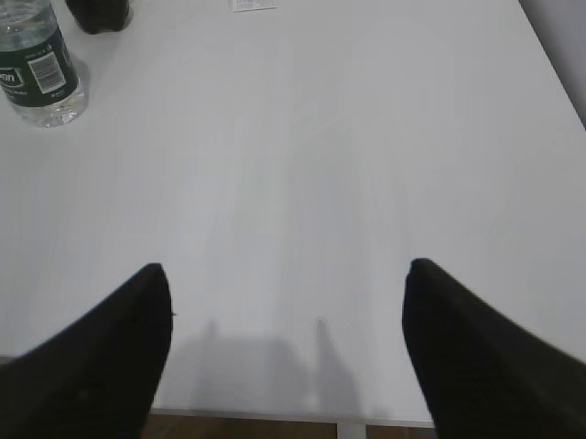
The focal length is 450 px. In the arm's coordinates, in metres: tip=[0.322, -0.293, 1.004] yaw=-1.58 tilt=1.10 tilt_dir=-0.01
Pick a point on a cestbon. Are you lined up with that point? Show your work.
Cestbon: at (37, 64)
Where the gripper would land, going straight down: (291, 433)
Gap right in the picture ≈ -0.174 m
Gap up in the picture ≈ 0.224 m
Picture right, in the arm's axes = (cos(yaw), sin(yaw)) = (cos(-1.58), sin(-1.58)) = (-0.009, -1.000)
Picture up, in the arm's axes = (-sin(yaw), cos(yaw)) = (1.000, -0.009)
Move = gap right × picture right + gap up × picture up = -0.174 × (-0.009, -1.000) + 0.224 × (1.000, -0.009) = (0.226, 0.172) m
New position = tip + move = (0.322, -0.293) + (0.226, 0.172) = (0.548, -0.121) m
Distance to move = √(0.226² + 0.172²) = 0.284 m
Lined up (within 0.02 m)? 0.284 ≥ 0.02, so no
